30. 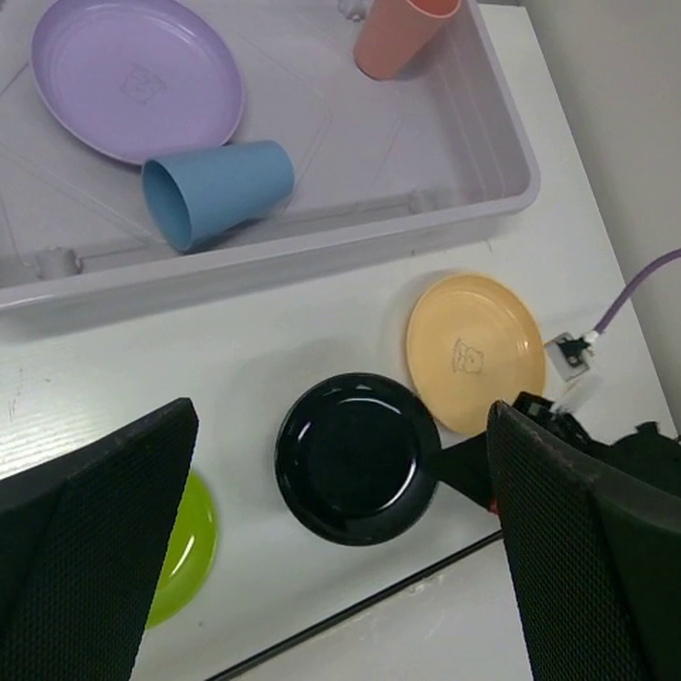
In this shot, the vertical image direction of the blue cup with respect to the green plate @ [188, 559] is up.
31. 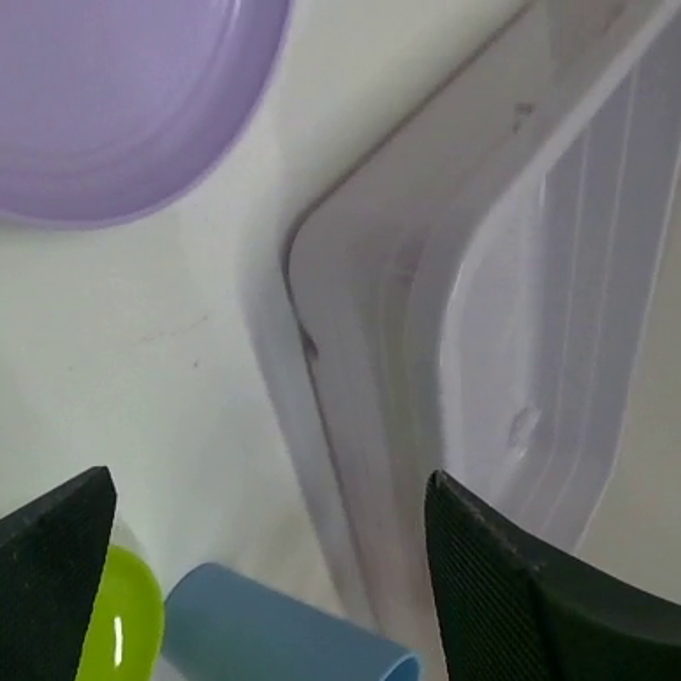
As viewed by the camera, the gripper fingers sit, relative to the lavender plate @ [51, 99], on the right.
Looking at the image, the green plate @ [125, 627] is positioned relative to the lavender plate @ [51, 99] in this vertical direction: down.
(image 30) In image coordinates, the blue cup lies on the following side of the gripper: left.
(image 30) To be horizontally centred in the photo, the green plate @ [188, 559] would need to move right.
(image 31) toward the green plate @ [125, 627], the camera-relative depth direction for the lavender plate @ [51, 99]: farther
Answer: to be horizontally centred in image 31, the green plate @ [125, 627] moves right.
